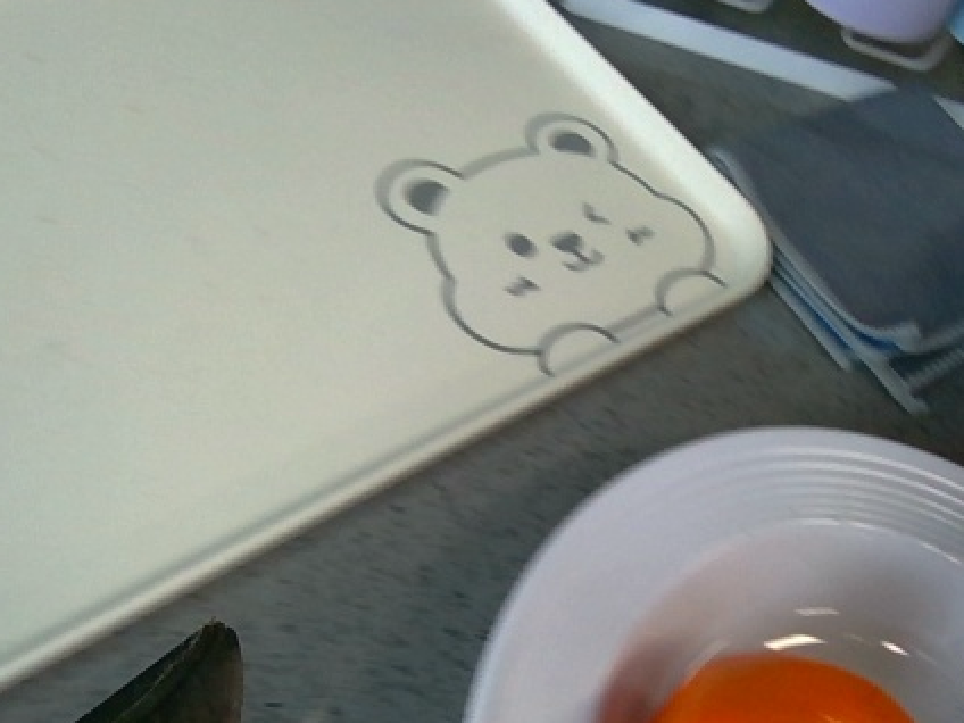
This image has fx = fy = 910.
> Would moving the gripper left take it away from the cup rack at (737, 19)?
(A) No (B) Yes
(B) Yes
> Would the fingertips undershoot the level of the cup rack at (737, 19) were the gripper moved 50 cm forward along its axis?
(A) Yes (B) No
(B) No
